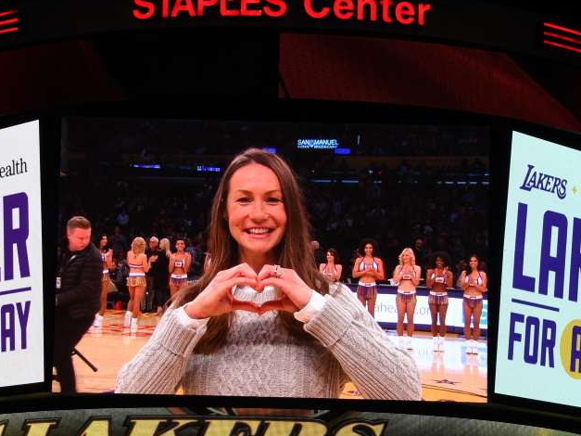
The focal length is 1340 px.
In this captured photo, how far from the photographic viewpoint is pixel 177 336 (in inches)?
576

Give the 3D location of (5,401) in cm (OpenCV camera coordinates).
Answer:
(-323, 207, 1508)

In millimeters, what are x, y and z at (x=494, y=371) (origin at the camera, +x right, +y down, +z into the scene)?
(2243, 1687, 14697)

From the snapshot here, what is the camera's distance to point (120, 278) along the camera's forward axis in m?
14.6

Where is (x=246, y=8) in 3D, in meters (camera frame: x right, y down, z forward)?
(-0.48, -2.32, 14.82)

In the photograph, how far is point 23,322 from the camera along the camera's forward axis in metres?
14.8

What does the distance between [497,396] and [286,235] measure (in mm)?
2912

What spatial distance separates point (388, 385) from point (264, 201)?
2432 millimetres

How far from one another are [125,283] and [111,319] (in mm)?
436

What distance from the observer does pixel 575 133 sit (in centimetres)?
1527

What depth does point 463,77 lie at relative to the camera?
49.2 ft

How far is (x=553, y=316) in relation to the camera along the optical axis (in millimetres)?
15068

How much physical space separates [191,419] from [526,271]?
4.07 meters

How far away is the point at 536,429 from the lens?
1534 cm

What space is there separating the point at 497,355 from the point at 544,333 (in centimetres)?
68

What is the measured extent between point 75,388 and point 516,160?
5.51m

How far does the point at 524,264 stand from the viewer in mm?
14906

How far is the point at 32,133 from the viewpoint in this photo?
49.2 ft
